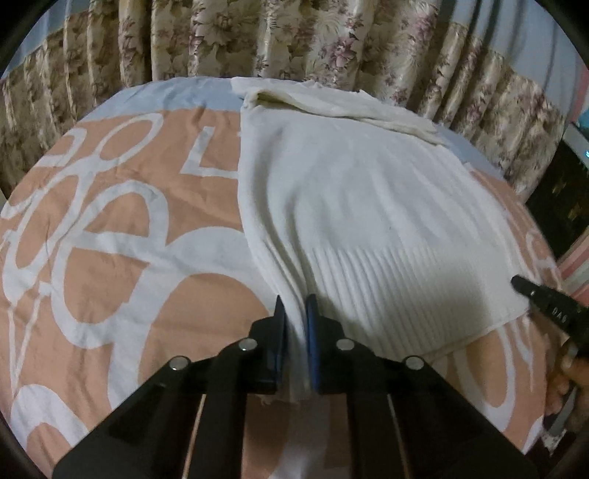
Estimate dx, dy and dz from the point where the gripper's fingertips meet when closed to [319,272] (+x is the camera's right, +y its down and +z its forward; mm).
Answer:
(16, -15, 8)

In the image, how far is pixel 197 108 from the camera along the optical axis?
0.937 ft

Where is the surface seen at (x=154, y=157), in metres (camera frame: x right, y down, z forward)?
(-0.150, -0.090, 0.196)

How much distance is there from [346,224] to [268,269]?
0.071m

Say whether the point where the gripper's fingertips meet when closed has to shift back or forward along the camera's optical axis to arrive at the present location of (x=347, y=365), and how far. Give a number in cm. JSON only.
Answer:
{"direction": "back", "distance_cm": 6.0}

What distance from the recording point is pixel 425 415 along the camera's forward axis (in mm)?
41

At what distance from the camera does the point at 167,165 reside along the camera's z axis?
19.0cm

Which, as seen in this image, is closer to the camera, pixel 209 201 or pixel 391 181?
pixel 209 201

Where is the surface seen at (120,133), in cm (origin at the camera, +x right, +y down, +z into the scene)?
(-24.6, -15.2, 22.2)

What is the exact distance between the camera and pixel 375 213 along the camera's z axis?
18.2cm

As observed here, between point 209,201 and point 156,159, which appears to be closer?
point 209,201

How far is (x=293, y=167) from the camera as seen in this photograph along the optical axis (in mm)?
199

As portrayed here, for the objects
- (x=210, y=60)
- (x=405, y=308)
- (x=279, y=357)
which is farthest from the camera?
(x=210, y=60)

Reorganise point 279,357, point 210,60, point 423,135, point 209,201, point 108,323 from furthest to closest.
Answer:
point 210,60 → point 423,135 → point 209,201 → point 108,323 → point 279,357

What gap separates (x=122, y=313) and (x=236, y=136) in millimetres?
219

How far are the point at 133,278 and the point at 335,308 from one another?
0.421ft

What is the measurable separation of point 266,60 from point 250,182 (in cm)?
63.0

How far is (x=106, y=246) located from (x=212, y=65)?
26.69 inches

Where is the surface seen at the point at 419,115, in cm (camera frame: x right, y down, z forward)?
(45.4, -45.9, 63.8)

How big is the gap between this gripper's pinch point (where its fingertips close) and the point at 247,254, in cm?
4.3

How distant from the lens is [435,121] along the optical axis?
0.638m

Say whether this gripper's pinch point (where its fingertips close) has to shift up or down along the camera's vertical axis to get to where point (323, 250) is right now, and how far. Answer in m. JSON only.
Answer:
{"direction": "up", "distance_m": 0.029}

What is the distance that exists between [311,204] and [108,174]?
213 mm

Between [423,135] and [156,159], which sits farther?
[423,135]

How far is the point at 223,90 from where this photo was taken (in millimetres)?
353

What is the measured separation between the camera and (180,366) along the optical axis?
63 millimetres

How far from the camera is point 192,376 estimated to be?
0.205 feet
